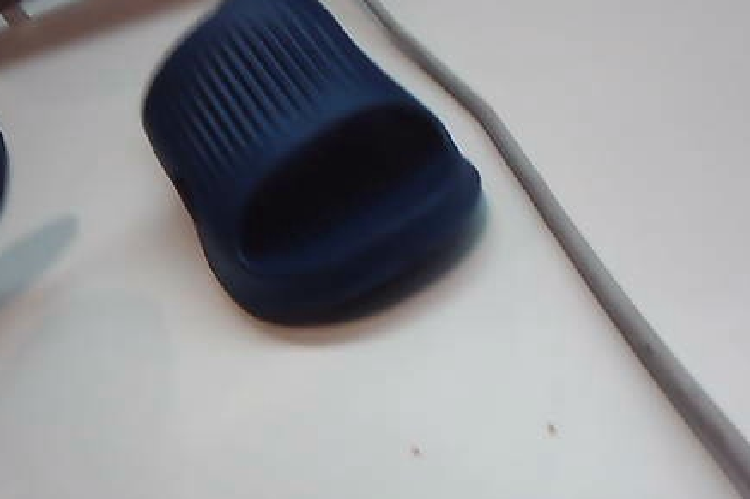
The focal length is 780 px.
Can you tell how far the dark navy foam slipper near (320,179) is from the camera?
I'd say 0.326 metres.
0.06 metres: is the dark navy foam slipper near (320,179) wider than that? (Y/N)
Y
